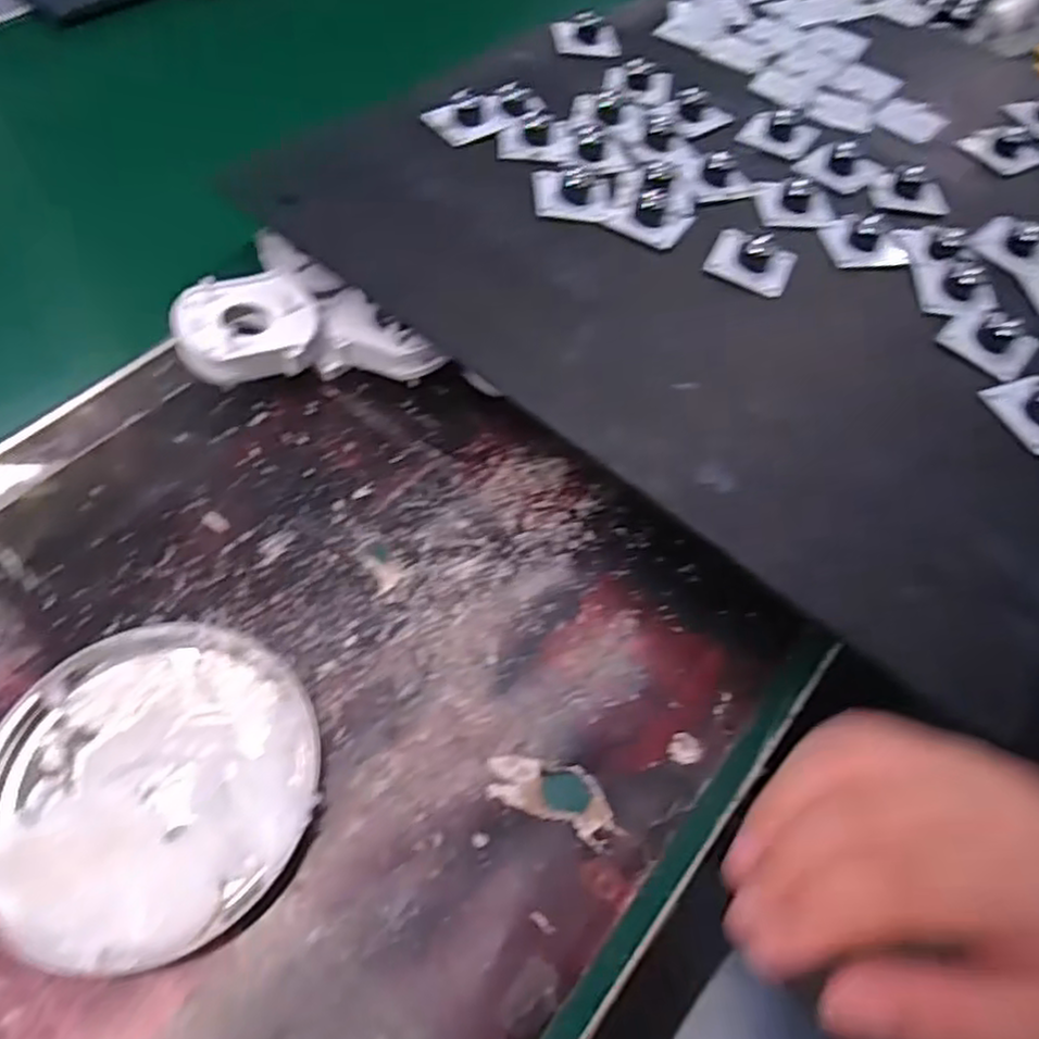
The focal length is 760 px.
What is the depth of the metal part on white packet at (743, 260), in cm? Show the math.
Edges: (713, 244), (790, 276)
Actual size: about 4.8 cm
Size in pixels = sqrt((790 - 713)^2 + (276 - 244)^2) = 83 px
Distance = focal length * actual size / size in pixels = 760 * 4.8 / 83 = 44.0 cm
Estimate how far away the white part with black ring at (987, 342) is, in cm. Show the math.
Edges: (947, 321), (1025, 370)
Actual size: about 5.0 cm
Size in pixels = sqrt((1025 - 947)^2 + (370 - 321)^2) = 92 px
Distance = focal length * actual size / size in pixels = 760 * 5.0 / 92 = 41.3 cm
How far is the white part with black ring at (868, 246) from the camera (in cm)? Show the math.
Edges: (823, 248), (904, 246)
Actual size: about 4.8 cm
Size in pixels = sqrt((904 - 823)^2 + (248 - 246)^2) = 81 px
Distance = focal length * actual size / size in pixels = 760 * 4.8 / 81 = 45.0 cm
